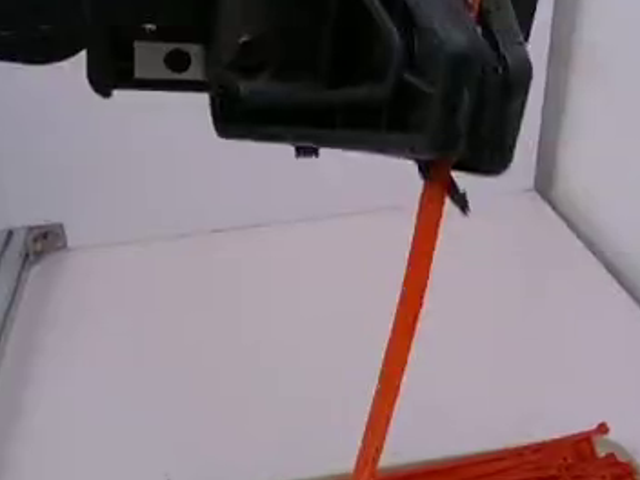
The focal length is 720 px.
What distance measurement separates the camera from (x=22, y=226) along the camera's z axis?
2.811 ft

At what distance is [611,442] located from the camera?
0.60 meters

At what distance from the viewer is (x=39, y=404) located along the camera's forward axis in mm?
662

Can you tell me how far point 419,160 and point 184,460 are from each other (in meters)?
0.56

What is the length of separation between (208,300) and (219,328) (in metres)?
0.05

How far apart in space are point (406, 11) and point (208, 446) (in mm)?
572

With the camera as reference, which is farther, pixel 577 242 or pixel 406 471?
pixel 577 242

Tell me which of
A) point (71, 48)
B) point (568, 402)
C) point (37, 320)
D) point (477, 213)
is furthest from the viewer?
point (477, 213)

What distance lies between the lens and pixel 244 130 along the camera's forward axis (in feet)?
0.46

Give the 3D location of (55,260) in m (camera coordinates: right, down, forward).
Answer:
(-0.320, 0.025, 0.861)

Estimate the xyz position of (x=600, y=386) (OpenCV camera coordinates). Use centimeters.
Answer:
(25.7, 13.3, 66.0)

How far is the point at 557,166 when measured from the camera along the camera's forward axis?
36.75 inches

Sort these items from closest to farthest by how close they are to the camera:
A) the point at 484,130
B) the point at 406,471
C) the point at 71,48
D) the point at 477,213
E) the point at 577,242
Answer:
the point at 484,130
the point at 71,48
the point at 406,471
the point at 577,242
the point at 477,213

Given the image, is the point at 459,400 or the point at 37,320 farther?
the point at 37,320

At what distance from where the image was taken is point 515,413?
635 mm

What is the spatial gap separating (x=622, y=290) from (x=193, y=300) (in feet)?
1.53

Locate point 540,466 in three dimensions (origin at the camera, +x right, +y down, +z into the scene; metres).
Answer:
(0.175, 0.179, 0.575)

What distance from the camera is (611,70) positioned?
78.3 centimetres

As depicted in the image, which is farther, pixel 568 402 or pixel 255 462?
pixel 568 402

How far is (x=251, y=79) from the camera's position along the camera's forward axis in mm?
139

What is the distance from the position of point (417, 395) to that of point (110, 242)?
0.44 metres

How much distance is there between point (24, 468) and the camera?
60.2cm
